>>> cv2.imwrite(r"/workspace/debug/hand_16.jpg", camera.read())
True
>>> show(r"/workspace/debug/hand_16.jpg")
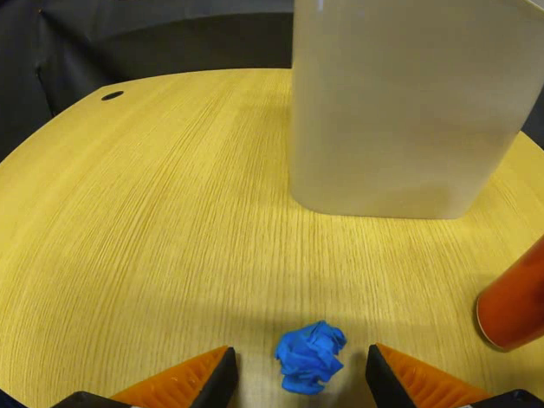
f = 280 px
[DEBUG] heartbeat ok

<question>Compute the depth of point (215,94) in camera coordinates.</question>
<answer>approximately 42.8cm</answer>
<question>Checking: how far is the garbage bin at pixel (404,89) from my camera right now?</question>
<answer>approximately 13.7cm</answer>
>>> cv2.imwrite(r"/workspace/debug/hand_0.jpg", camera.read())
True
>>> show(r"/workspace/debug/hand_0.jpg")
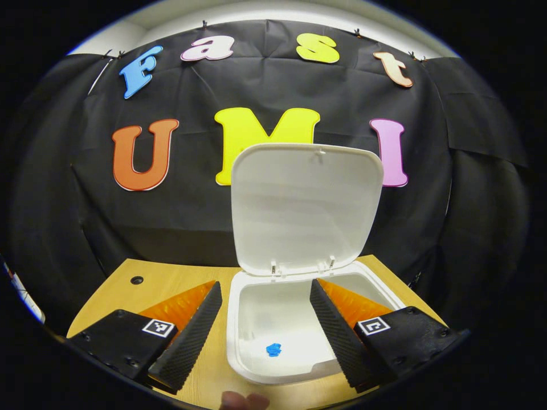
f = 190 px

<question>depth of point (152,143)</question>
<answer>approximately 49.2cm</answer>
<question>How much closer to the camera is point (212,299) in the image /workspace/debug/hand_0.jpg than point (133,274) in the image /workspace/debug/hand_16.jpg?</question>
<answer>6.7cm</answer>
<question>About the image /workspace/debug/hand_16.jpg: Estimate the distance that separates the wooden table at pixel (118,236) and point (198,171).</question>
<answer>approximately 10.5cm</answer>
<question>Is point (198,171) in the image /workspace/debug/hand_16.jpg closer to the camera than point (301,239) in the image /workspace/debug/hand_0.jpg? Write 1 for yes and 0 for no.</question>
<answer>0</answer>
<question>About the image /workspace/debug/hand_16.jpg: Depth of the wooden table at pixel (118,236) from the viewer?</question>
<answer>approximately 20.6cm</answer>
